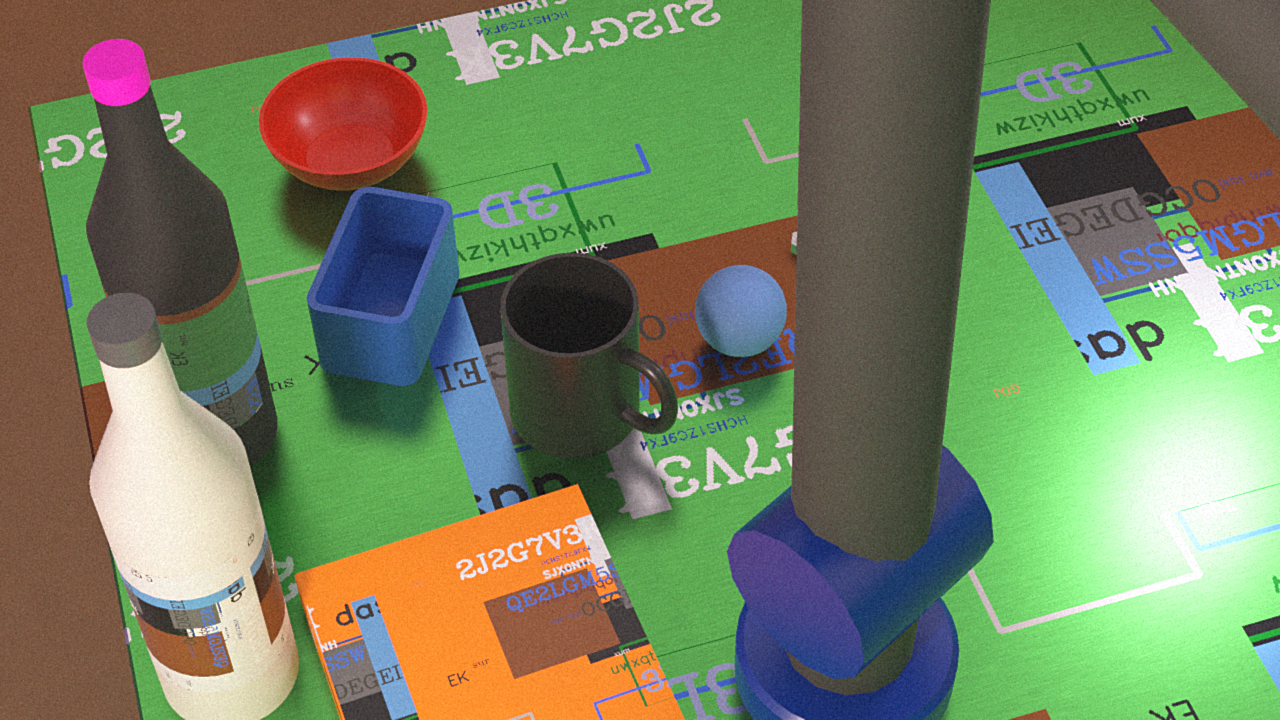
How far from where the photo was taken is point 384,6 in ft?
8.33

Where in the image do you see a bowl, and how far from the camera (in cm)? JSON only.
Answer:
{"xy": [344, 122], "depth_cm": 140.6}

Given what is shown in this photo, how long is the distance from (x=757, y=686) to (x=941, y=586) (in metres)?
0.13

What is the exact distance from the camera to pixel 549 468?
1.23 metres

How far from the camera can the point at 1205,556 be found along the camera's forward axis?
1183 millimetres

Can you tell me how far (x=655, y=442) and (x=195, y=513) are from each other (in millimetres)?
346

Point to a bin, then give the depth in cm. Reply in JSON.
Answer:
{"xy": [383, 284], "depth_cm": 131.5}

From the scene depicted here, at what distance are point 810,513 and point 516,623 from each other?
0.22 metres

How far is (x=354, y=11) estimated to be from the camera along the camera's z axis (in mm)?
2534

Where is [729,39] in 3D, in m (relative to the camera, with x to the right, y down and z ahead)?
(0.064, -0.229, 1.465)

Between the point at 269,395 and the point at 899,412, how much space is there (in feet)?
1.50

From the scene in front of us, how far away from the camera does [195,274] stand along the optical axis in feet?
3.58

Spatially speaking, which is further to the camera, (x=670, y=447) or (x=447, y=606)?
(x=670, y=447)

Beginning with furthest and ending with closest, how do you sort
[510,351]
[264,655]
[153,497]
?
[510,351] > [264,655] > [153,497]

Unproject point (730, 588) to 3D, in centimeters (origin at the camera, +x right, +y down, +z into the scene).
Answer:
(5.2, 13.1, 117.1)

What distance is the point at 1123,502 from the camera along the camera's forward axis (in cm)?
120.7

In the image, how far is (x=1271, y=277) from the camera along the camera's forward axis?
51.90 inches

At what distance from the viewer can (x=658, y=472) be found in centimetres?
122.3

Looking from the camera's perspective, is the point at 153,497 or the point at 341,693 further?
the point at 341,693
